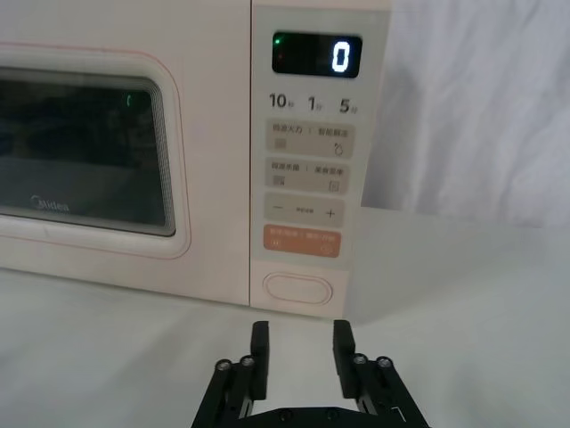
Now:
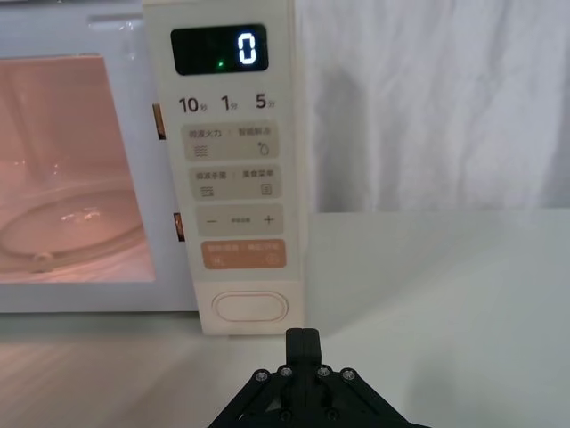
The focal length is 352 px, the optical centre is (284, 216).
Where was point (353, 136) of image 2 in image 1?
[403, 137]
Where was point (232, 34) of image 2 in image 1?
[329, 42]
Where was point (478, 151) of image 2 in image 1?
[528, 167]
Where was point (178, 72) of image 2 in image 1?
[273, 70]
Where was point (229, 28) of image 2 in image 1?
[328, 36]
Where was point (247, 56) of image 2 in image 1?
[339, 64]
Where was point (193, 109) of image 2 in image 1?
[281, 104]
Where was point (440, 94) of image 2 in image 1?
[499, 106]
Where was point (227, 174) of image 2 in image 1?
[300, 167]
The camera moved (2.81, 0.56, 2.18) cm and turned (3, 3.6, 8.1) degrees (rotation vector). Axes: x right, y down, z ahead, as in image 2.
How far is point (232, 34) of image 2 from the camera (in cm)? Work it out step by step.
In image 1: (329, 42)
Lens distortion: small
Corrected for the turn = (329, 42) rotated by (-3, -3.6, -8.1) degrees = (283, 62)
Disparity in x = 283 − 232 = 51 px
Pixels from centre = 283 − 284 = -1 px
Depth = (focal length × move right − pixels from centre × move ahead) / disparity = (352 × 2.81 − (-1) × 2.18) / 51 = (989.12 − (-2.18)) / 51 = 991.3 / 51 = 19.4 cm
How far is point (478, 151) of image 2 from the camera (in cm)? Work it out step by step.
In image 1: (528, 167)
Lens distortion: small
Corrected for the turn = (528, 167) rotated by (-3, -3.6, -8.1) degrees = (487, 156)
Disparity in x = 487 − 478 = 9 px, too small to triangulate
Depth ≈ 54.0 cm
